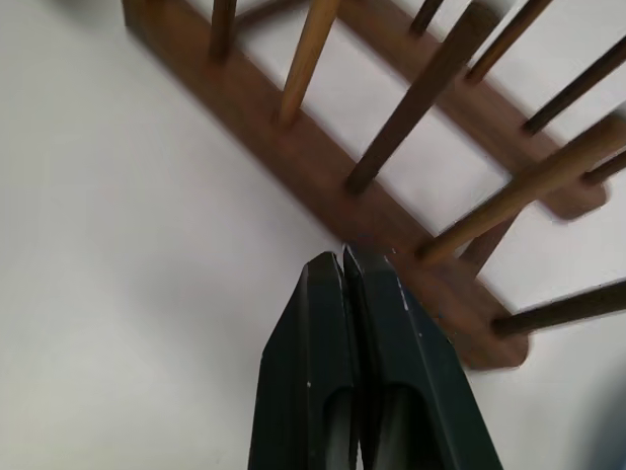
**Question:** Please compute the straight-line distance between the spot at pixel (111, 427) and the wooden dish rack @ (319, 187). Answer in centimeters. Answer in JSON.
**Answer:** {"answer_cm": 10.0}

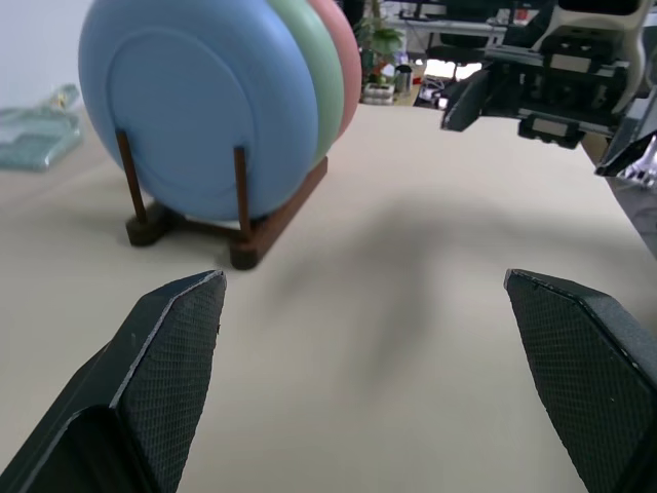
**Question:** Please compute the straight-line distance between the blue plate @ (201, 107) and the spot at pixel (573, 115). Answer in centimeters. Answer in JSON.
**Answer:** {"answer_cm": 23.8}

